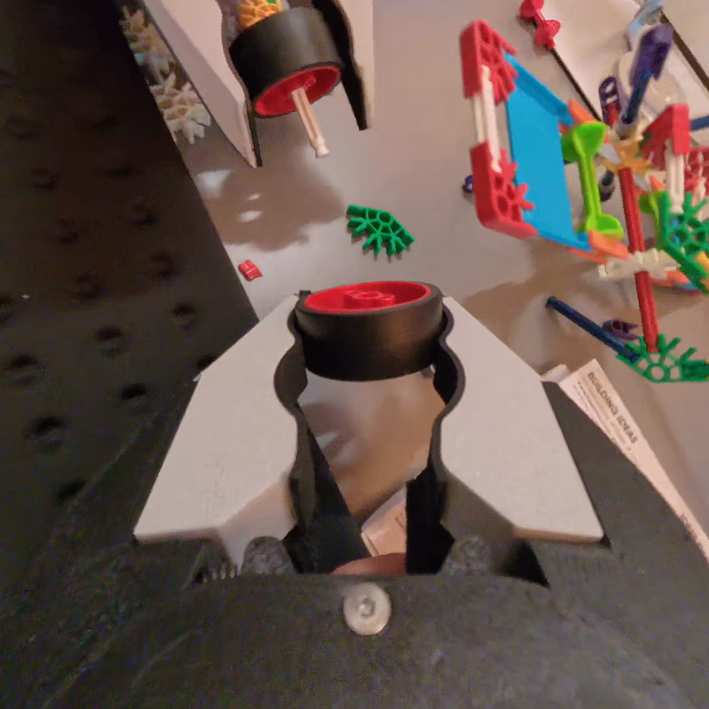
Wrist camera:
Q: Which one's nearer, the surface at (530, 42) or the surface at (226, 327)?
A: the surface at (226, 327)
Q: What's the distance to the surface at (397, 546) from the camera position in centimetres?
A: ~15.6 cm
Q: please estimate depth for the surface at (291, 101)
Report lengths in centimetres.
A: ~16.3 cm
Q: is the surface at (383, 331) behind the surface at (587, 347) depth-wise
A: nope
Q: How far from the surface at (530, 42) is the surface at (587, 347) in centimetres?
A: ~24.9 cm
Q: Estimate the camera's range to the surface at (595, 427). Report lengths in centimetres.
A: ~8.0 cm
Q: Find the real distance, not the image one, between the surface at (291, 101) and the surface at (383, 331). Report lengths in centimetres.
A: ~12.5 cm
